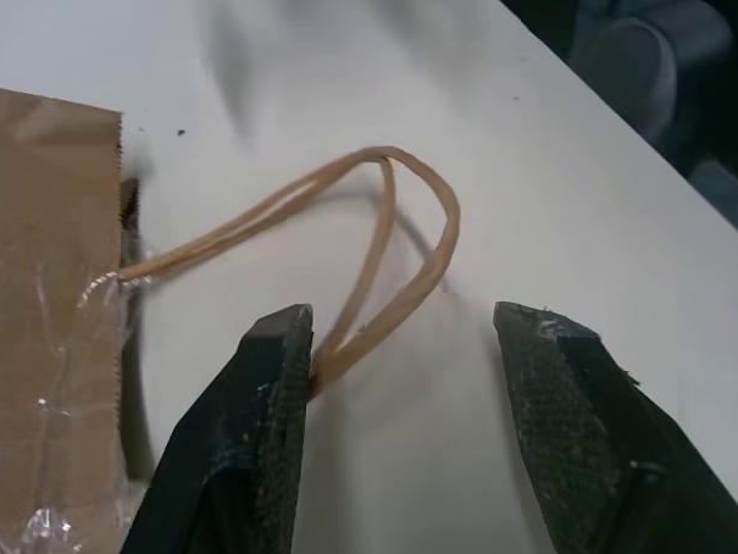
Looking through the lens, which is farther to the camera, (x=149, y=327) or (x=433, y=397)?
(x=149, y=327)

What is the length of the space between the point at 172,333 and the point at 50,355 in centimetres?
2.9

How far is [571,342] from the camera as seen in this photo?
0.08m

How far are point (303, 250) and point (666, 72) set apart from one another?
26.9 centimetres

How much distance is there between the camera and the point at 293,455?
9.1cm

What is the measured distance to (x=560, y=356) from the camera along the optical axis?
7.5 centimetres

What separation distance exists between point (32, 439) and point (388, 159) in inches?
4.47

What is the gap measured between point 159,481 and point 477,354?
0.233ft

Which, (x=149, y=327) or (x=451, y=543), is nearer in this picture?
(x=451, y=543)

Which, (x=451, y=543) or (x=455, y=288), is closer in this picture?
(x=451, y=543)

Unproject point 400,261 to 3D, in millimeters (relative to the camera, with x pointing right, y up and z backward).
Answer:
(8, 4, -125)

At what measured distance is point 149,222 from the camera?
0.16 meters

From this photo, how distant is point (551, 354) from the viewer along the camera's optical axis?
79 mm

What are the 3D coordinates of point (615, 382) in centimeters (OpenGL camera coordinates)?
(3.5, -1.5, -6.8)

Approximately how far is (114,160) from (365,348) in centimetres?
10.9

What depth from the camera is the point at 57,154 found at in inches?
6.02

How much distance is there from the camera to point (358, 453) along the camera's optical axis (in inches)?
4.17

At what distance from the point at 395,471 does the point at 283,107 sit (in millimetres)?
129

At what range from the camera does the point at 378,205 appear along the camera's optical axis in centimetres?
13.7

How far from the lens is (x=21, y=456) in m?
0.10

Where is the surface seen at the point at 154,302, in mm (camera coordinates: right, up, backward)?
(-63, -7, -140)
